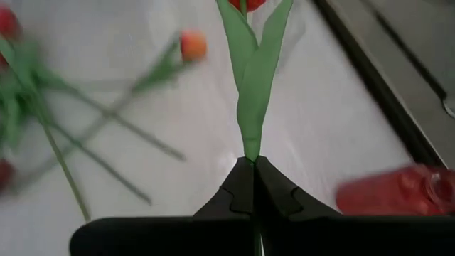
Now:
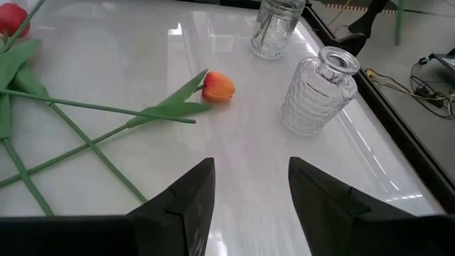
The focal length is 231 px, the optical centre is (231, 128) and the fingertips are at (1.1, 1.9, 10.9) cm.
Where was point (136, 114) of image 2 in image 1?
[135, 84]
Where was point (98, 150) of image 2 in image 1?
[117, 117]
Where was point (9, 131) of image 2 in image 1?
[53, 117]
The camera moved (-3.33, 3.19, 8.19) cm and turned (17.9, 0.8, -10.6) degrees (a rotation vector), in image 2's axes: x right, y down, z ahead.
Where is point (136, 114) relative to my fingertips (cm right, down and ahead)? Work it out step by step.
Same point in image 1: (135, 84)
Lens distortion: small
With the camera's turn undone = (135, 84) rotated by (-17.9, -0.8, 10.6) degrees = (136, 139)
Parallax in y = 139 - 114 = 25 px
Pixels from centre = 139 - 128 = 11 px
Depth = (focal length * move down - pixels from centre * move ahead) / parallax = (231 * 3.19 - 11 * 8.19) / 25 = (736.89 - 90.09) / 25 = 646.8 / 25 = 25.9 cm
Right of the camera ≈ -10.8 cm
Down from the camera ≈ -1.7 cm
From the fingertips = (right, down, depth) - fingertips = (-10.8, -1.7, 25.9) - (1.1, 1.9, 10.9) = (-11.9, -3.6, 15.0) cm
Between the fingers? no
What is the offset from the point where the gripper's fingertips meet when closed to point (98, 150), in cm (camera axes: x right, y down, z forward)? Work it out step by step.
Same point in image 1: (117, 117)
Lens distortion: small
With the camera's turn undone = (117, 117) rotated by (-17.9, -0.8, 10.6) degrees = (108, 168)
Parallax in y = 168 - 150 = 18 px
Pixels from centre = 168 - 128 = 40 px
Depth = (focal length * move down - pixels from centre * move ahead) / parallax = (231 * 3.19 - 40 * 8.19) / 18 = (736.89 - 327.6) / 18 = 409.29 / 18 = 22.7 cm
Right of the camera ≈ -13.3 cm
Down from the camera ≈ 2.1 cm
From the fingertips = (right, down, depth) - fingertips = (-13.3, 2.1, 22.7) - (1.1, 1.9, 10.9) = (-14.4, 0.2, 11.8) cm
Between the fingers? no
